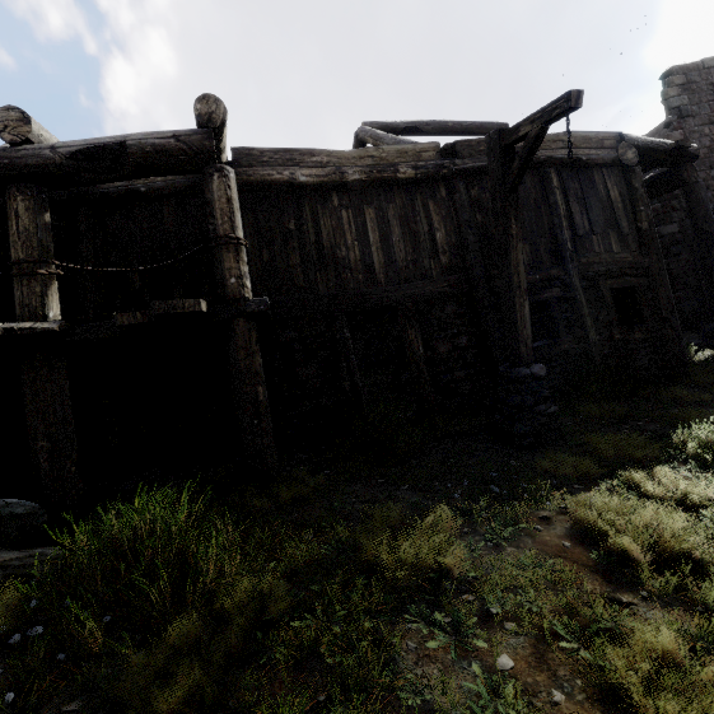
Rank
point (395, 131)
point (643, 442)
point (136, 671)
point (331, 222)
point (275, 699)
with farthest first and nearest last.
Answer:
1. point (395, 131)
2. point (331, 222)
3. point (643, 442)
4. point (136, 671)
5. point (275, 699)

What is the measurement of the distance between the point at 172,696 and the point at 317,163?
26.9 feet

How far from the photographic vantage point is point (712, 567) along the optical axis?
3.19 metres

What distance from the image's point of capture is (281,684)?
2.43 metres

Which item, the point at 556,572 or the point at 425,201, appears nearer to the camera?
the point at 556,572

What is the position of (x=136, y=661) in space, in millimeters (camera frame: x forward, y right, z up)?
(2523, -1382, -1910)

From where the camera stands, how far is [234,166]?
7632 mm

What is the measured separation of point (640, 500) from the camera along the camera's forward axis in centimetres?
430

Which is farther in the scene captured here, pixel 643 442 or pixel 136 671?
pixel 643 442

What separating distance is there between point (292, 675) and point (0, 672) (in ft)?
6.10

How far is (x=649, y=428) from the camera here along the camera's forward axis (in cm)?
679

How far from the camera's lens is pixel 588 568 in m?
3.25

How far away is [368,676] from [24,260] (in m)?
5.48

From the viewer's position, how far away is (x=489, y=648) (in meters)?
2.61

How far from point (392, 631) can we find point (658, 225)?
1786 cm

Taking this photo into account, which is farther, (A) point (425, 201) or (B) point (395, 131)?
(B) point (395, 131)

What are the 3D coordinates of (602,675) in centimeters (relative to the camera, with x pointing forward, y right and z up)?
(237, 146, -189)

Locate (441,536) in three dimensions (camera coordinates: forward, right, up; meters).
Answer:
(3.61, 0.75, -1.60)

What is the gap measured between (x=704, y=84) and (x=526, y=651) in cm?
2147

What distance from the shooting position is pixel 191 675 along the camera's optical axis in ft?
7.97

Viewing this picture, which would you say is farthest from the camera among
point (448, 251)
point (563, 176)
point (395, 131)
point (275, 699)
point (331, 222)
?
point (395, 131)

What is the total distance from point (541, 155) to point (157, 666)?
1076 centimetres

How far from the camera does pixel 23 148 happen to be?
4.89m
